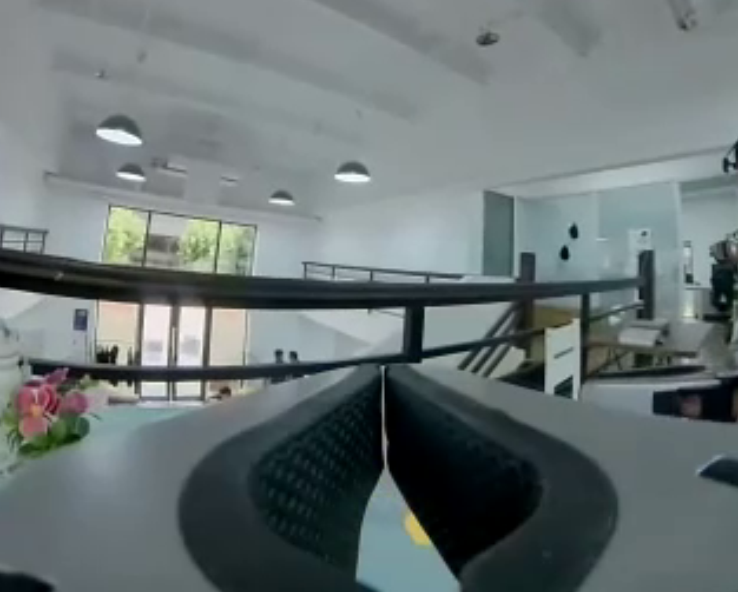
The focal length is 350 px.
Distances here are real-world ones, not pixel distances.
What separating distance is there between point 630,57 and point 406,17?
2.542m

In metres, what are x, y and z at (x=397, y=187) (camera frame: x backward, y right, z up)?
(-5.811, 0.483, 1.816)

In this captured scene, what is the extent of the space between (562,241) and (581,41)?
10.553 feet

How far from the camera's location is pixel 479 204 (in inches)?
187.04

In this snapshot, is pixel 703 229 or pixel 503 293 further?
pixel 703 229

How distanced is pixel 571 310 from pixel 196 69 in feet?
19.578

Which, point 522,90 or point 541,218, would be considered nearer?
point 522,90

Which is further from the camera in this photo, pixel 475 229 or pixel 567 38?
pixel 475 229

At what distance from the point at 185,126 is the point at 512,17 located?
538.0cm

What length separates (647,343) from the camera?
147.9cm

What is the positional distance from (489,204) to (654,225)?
2.472 meters

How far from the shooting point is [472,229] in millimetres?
4910

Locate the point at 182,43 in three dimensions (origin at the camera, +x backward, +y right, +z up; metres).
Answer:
(-3.164, -2.240, 2.799)

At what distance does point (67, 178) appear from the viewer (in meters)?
4.958

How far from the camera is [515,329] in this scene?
3953mm

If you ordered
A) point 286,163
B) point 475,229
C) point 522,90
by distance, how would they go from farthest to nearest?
point 286,163 > point 475,229 > point 522,90

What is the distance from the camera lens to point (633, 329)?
1.671 m

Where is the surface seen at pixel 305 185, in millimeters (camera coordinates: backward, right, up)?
(-6817, -1293, 2177)

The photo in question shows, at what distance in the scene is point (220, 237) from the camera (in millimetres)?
6337

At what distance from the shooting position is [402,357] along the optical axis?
44.87 inches

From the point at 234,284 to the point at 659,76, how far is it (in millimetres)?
4219

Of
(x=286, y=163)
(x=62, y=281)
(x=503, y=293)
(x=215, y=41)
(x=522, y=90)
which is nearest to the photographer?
(x=62, y=281)

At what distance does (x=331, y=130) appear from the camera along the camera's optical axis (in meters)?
5.648
